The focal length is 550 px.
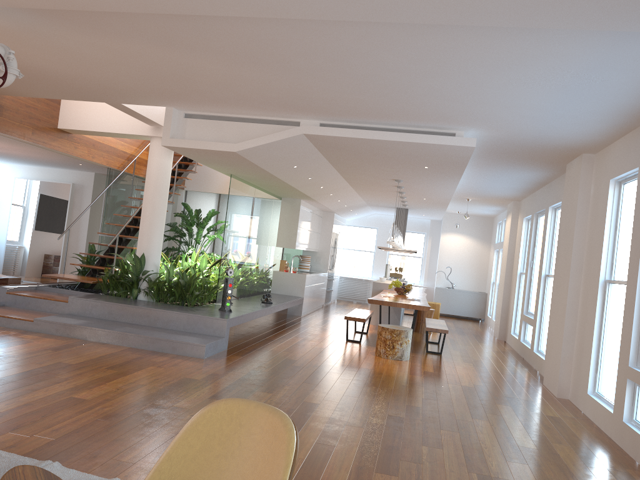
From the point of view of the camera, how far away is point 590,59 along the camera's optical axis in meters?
3.53

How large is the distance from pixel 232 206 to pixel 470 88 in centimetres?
467

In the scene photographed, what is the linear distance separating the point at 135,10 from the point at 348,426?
10.6ft

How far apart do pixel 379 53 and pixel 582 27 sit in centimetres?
136

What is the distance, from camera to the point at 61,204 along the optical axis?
36.6ft

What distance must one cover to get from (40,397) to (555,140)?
5.22 metres

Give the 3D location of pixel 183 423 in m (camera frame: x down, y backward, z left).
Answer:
(1.27, -3.83, 0.94)

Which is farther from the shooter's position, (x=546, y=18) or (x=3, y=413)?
(x=3, y=413)

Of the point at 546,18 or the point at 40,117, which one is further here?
the point at 40,117

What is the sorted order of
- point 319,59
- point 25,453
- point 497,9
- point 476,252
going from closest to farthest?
point 497,9, point 25,453, point 319,59, point 476,252

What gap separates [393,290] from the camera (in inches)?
420

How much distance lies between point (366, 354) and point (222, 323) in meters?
2.03

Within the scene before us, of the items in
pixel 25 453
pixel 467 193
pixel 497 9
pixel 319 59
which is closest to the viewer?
pixel 497 9

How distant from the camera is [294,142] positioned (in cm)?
621

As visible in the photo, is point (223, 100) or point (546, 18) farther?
point (223, 100)

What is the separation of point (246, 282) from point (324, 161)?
9.44 feet

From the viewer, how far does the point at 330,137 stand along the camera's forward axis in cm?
600

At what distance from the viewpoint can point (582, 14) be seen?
2785 mm

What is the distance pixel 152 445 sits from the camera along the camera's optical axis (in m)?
3.37

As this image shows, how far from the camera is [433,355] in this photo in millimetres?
7965

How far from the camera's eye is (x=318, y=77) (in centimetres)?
456

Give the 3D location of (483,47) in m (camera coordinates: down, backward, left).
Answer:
(-1.23, -3.55, -1.05)

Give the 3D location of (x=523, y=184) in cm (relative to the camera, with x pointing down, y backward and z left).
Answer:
(-87, -864, -317)
